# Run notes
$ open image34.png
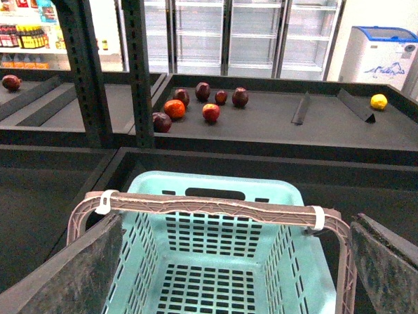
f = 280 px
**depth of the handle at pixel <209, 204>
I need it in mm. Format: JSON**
{"result_mm": 268}

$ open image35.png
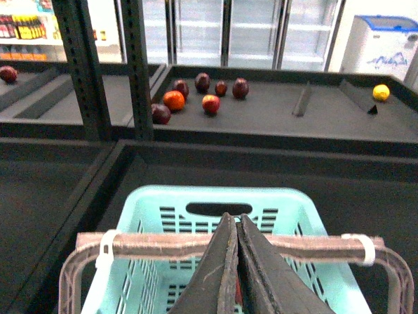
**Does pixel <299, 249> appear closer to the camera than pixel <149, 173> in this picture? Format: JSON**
{"result": true}

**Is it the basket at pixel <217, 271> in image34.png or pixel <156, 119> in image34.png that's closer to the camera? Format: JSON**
{"result": "basket at pixel <217, 271> in image34.png"}

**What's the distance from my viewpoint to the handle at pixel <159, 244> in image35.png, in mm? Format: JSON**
{"result_mm": 216}

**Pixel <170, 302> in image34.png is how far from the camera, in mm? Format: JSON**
{"result_mm": 490}

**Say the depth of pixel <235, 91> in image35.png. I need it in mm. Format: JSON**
{"result_mm": 1328}

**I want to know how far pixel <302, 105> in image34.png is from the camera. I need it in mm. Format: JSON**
{"result_mm": 1380}

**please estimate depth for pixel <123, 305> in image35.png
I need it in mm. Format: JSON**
{"result_mm": 345}

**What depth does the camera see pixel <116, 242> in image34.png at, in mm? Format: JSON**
{"result_mm": 97}

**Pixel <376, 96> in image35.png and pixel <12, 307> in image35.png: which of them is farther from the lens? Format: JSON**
{"result": "pixel <376, 96> in image35.png"}

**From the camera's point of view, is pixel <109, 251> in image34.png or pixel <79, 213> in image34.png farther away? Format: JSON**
{"result": "pixel <79, 213> in image34.png"}

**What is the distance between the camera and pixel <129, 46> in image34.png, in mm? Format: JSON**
{"result_mm": 683}

